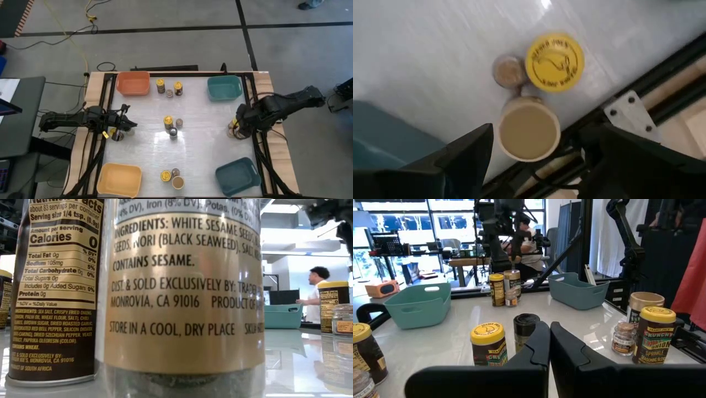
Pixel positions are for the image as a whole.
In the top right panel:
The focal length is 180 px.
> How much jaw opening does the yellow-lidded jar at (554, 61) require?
5 centimetres, roughly.
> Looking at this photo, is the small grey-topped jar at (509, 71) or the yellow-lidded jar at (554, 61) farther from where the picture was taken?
The farther one is the small grey-topped jar.
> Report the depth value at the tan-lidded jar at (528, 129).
Close to 16 centimetres.
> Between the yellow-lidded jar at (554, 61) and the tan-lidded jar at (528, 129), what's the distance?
Estimated: 7 centimetres.
